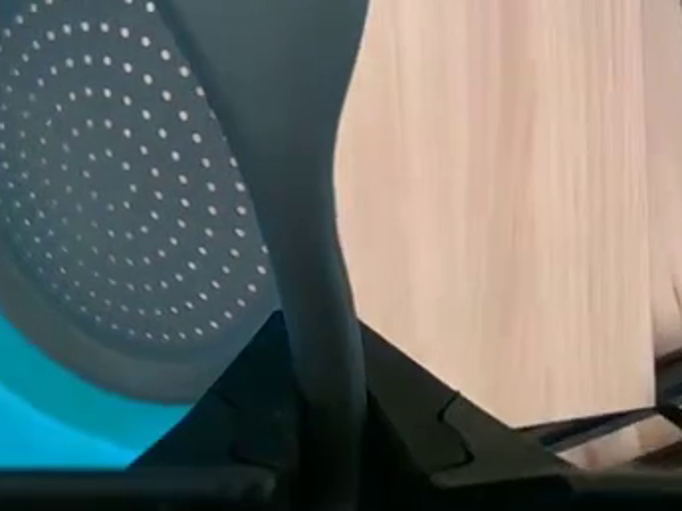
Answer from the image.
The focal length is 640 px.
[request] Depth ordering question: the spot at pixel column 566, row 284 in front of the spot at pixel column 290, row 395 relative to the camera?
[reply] Nope
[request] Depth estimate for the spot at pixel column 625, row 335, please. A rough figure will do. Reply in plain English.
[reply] About 0.34 meters from the camera.
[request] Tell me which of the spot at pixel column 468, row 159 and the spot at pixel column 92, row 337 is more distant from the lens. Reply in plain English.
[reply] The spot at pixel column 468, row 159 sits farther back.
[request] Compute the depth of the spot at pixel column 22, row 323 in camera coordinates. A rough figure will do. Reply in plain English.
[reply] It's about 0.17 meters away.
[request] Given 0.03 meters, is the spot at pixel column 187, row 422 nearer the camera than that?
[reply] Nope
